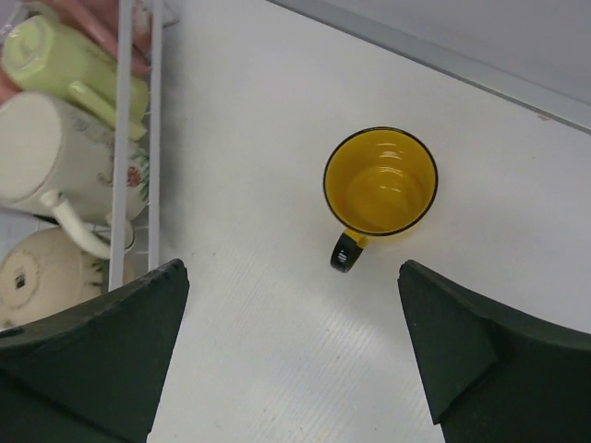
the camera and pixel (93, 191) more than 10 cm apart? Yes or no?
yes
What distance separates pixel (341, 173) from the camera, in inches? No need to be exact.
around 13 in
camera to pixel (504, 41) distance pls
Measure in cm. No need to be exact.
around 32 cm
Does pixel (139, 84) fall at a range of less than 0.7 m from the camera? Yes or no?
yes
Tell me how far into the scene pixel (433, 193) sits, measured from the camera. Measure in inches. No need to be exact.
around 10 in
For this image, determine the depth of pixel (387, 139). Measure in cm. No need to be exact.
around 30 cm
